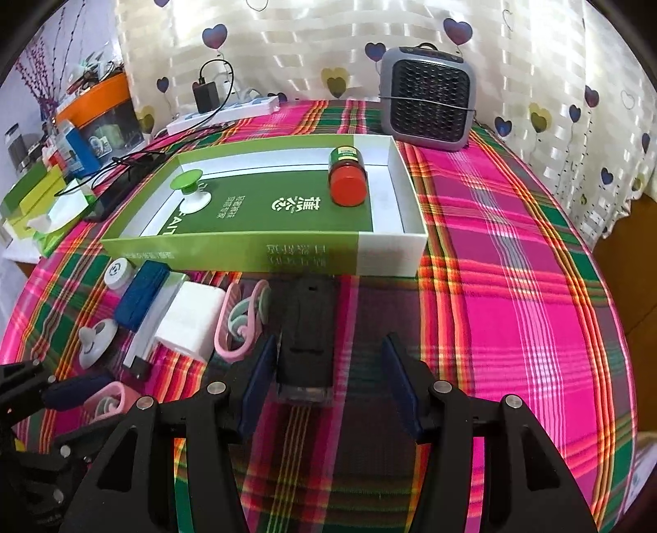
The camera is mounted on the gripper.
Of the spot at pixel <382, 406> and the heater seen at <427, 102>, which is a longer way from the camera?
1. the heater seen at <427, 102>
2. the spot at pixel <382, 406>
1
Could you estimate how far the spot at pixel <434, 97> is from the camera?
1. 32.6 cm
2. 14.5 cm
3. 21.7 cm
3
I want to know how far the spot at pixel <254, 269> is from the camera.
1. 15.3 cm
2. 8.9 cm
1
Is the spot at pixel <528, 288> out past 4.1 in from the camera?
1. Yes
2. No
1
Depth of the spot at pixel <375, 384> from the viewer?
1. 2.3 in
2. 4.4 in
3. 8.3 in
2
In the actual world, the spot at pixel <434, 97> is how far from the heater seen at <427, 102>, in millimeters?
11 mm.
